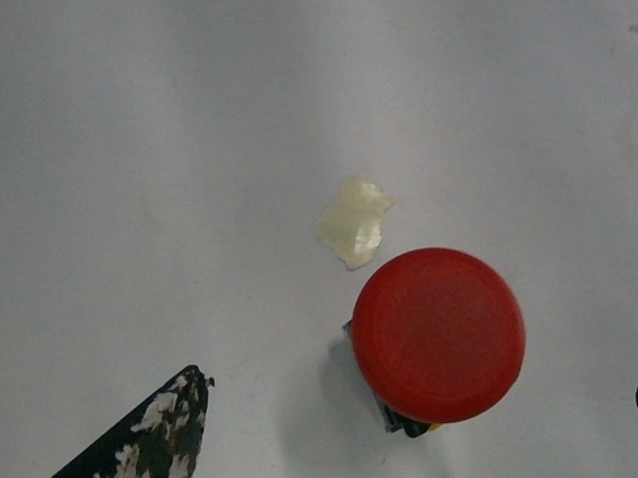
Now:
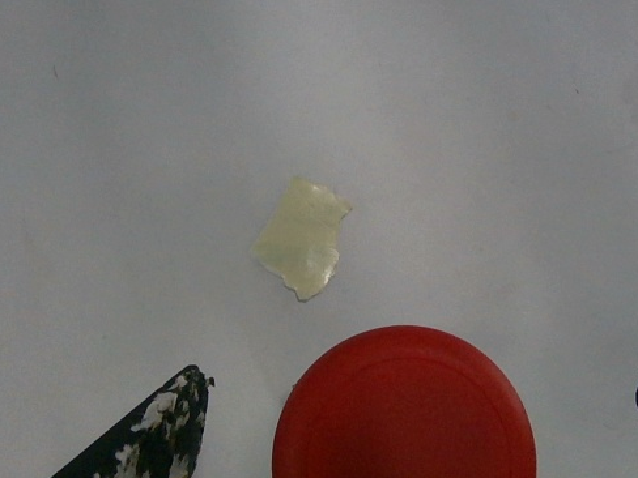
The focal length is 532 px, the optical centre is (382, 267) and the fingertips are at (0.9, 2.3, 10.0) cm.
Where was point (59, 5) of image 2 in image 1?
[180, 35]
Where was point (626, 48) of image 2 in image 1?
[620, 101]
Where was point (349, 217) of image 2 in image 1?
[391, 210]
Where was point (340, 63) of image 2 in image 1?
[392, 94]
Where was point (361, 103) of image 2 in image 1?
[406, 126]
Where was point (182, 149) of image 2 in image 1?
[266, 150]
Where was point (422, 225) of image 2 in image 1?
[449, 221]
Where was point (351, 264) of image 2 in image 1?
[390, 245]
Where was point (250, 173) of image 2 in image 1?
[317, 170]
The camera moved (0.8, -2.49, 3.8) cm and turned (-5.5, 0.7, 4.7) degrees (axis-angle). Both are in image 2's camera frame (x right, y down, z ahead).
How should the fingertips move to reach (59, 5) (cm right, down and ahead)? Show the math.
Match in image 1: (180, 35)
Lens distortion: small
With the camera's turn undone = (180, 35) rotated by (5.5, -0.7, -4.7) degrees = (141, -11)
Disparity in x = 141 − 59 = 82 px
Pixels from centre = 141 − 382 = -241 px
Depth = (focal length × move right − pixels from centre × move ahead) / disparity = (532 × 0.8 − (-241) × 3.8) / 82 = (425.6 − (-915.8)) / 82 = 1341.4 / 82 = 16.4 cm
Right of the camera = (x − centre x) × depth / focal length = (59 − 382) × 16.4 / 532 = -10.0 cm
Down from the camera = (y − centre y) × depth / focal length = (5 − 267) × 16.4 / 532 = -8.1 cm
Offset = (right, down, depth) − fingertips = (-10.0, -8.1, 16.4) − (0.9, 2.3, 10.0) = (-10.9, -10.4, 6.4) cm
Would closing now pinch that exact spot? no
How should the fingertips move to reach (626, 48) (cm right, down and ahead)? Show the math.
Match in image 1: (620, 101)
Lens distortion: small
With the camera's turn undone = (620, 101) rotated by (5.5, -0.7, -4.7) degrees = (604, 25)
Disparity in y = 25 − 48 = -23 px
Pixels from centre = 25 − 267 = -242 px
Depth = (focal length × move down − pixels from centre × move ahead) / disparity = (532 × (-2.49) − (-242) × 3.8) / (-23) = (-1324.68 − (-919.6)) / (-23) = -405.08 / (-23) = 17.6 cm
Right of the camera ≈ 8.2 cm
Down from the camera ≈ -7.4 cm
Offset = (right, down, depth) − fingertips = (8.2, -7.4, 17.6) − (0.9, 2.3, 10.0) = (7.3, -9.7, 7.6) cm
Would closing now pinch that exact spot? no
